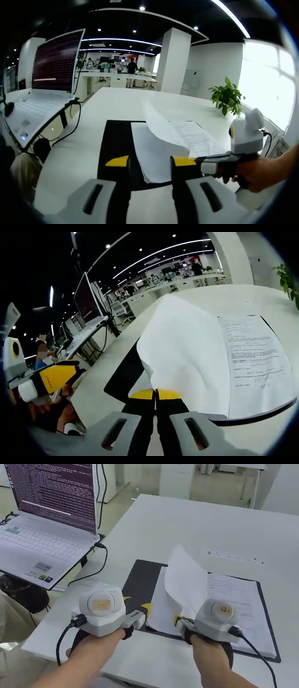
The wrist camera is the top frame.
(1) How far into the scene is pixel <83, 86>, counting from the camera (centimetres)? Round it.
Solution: approximately 210 cm
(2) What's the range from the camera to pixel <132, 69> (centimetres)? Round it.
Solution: approximately 422 cm
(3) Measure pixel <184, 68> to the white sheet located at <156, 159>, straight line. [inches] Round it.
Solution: approximately 123 in
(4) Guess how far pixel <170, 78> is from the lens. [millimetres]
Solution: approximately 2834 mm
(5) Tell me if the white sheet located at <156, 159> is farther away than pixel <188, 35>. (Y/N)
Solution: N
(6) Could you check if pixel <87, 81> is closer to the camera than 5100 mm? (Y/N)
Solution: Y
